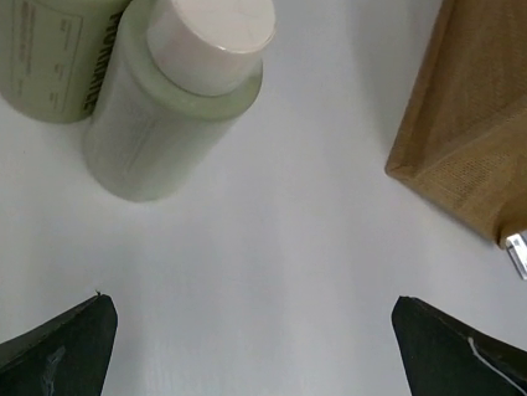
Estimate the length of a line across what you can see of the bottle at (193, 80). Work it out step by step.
Real size ≈ 6.5 cm
Opposite edges: (113, 56), (255, 100)
Size in pixels = √((255 - 113)² + (100 - 56)²) = 149 px
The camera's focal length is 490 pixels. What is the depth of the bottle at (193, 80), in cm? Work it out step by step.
Distance from the camera = focal length × real size / size in pixels = 490 × 6.5 / 149 = 21.4 cm
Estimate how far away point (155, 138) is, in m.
0.23
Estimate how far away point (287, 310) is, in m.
0.34
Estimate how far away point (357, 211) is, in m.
0.40
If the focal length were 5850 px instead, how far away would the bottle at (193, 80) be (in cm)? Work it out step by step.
Distance from the camera = focal length × real size / size in pixels = 5850 × 6.5 / 149 = 255.2 cm
